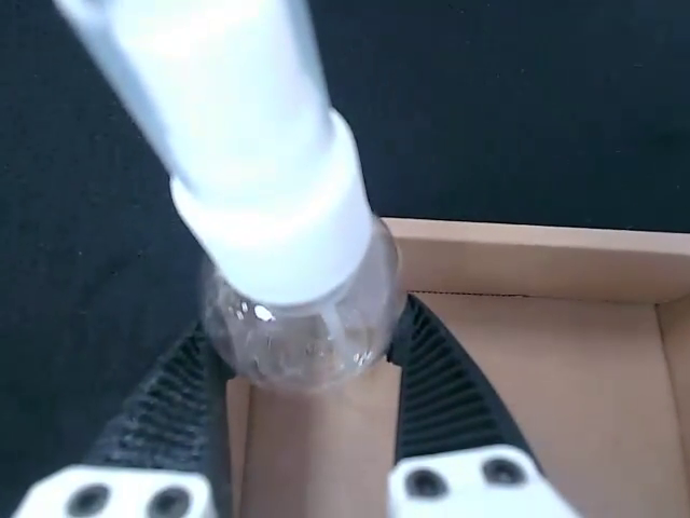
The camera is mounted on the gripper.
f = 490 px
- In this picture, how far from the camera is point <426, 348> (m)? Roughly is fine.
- Somewhere near 0.11 metres.
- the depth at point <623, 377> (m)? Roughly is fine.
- The depth is 0.18 metres.
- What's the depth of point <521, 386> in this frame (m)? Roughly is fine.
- 0.18 metres, roughly.
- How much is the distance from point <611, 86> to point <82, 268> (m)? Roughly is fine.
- Around 0.23 metres, point to point.
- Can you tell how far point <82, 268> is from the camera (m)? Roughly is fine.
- It's about 0.18 metres away.
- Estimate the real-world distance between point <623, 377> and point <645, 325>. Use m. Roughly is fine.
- The distance is about 0.02 metres.
